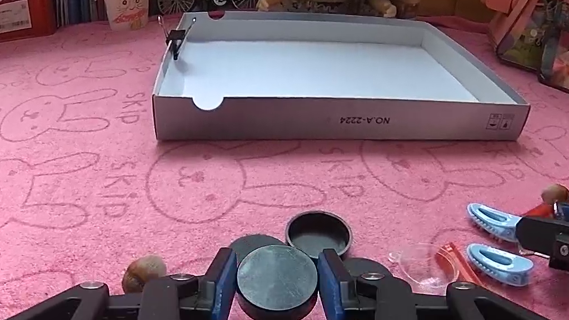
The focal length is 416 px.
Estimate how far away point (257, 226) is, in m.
0.228
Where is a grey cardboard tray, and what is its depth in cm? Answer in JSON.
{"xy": [338, 128], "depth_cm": 29.9}
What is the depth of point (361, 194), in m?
0.256
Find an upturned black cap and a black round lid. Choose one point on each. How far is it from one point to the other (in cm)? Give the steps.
Upturned black cap: pixel (317, 234), depth ≈ 21.6 cm
Black round lid: pixel (277, 287), depth ≈ 13.1 cm
Gap in the image plane ≈ 2.1 cm
Depth gap = 21.6 - 13.1 = 8.5 cm
Distance = √(gap in the image plane² + depth gap²) = √(2.1² + 8.5²) = 8.8 cm
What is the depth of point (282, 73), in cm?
40.1
